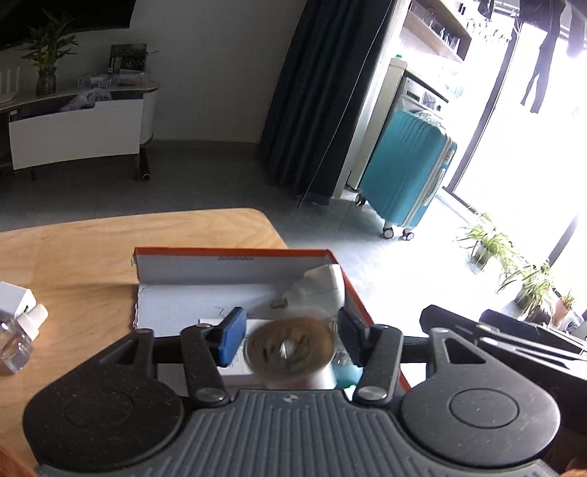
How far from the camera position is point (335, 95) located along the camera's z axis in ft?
3.134

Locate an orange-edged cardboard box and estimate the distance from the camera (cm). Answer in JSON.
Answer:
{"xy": [234, 252], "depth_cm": 26.7}

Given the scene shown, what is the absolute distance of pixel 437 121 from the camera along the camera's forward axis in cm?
141.1

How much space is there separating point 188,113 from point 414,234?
1366 millimetres

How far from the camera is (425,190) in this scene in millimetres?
1092

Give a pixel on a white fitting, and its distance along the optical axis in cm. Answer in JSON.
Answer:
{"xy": [323, 284], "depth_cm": 26.0}

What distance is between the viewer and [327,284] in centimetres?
26.0

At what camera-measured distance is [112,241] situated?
0.282 metres

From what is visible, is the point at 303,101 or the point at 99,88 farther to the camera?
the point at 303,101

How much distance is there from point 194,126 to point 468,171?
7.302 feet

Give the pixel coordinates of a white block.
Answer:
(14,297)

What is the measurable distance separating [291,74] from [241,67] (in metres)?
0.268

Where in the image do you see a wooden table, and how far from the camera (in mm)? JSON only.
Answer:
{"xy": [73, 257], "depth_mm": 244}

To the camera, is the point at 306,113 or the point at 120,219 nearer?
the point at 120,219

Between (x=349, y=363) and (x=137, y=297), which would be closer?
(x=349, y=363)

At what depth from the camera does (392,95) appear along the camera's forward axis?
3.977 feet

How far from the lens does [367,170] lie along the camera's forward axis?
136.4 cm

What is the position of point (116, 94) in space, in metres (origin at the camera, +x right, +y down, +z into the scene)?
(-0.650, -0.588, 0.733)

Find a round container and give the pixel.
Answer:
(291,348)

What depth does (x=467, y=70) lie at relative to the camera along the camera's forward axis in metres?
1.664

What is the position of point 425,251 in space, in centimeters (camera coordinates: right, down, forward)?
(68.7, -0.8, 129.8)

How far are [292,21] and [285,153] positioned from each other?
752 mm
